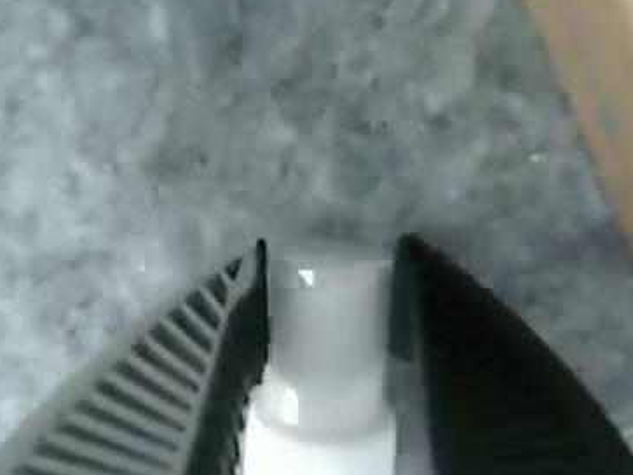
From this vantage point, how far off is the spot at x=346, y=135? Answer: 129 mm.
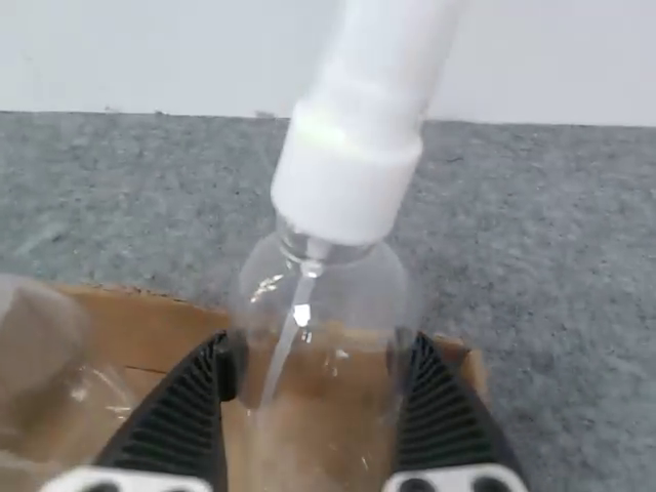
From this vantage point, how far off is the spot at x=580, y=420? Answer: 187 mm.
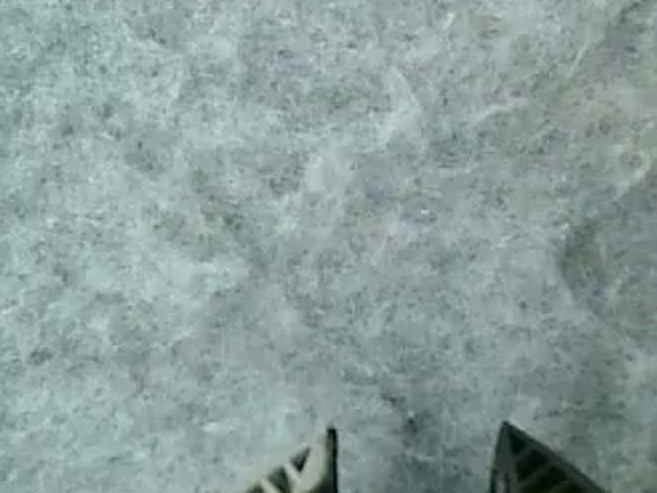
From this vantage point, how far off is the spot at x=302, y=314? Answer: 157 mm.
